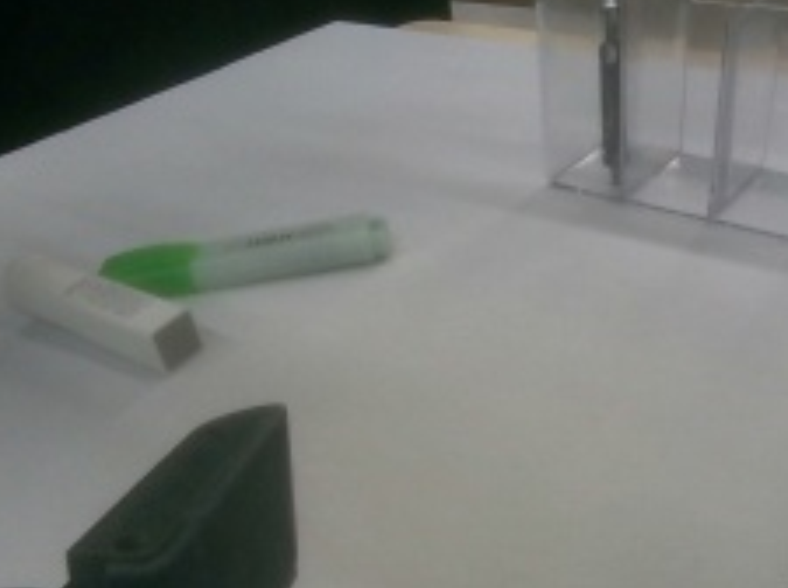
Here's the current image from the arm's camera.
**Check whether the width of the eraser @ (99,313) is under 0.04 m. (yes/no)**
Yes.

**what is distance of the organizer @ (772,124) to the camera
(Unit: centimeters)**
Estimated at 28.0 cm.

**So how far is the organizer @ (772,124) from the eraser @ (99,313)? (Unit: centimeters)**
Roughly 25.6 cm in a straight line.

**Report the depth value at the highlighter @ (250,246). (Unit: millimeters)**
That's 317 mm.

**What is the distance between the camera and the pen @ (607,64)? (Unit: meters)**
Its depth is about 0.305 m.

